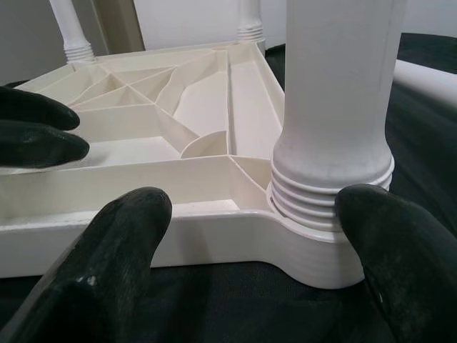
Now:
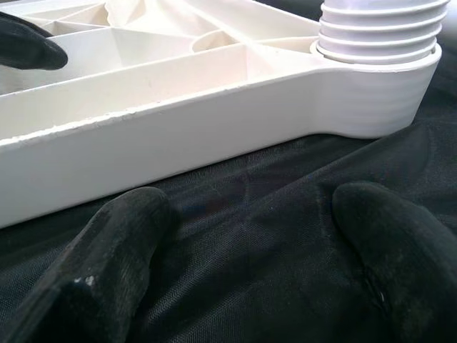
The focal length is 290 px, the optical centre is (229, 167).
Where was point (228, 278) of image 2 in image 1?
out of view
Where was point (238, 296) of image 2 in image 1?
out of view
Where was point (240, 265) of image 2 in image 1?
out of view
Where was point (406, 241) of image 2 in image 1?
on the gripper
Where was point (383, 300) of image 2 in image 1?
on the gripper
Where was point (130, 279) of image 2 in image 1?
on the gripper
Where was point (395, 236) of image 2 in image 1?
on the gripper
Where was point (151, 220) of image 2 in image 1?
on the gripper
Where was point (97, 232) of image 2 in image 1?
on the gripper
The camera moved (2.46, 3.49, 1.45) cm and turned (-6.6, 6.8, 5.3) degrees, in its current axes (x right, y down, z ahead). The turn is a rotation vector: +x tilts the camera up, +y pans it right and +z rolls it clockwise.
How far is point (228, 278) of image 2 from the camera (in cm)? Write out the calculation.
Same point in image 1: out of view, so can't triangulate
Depth ≈ 8.4 cm
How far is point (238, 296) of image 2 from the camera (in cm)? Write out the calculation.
Same point in image 1: out of view, so can't triangulate
Depth ≈ 8.1 cm
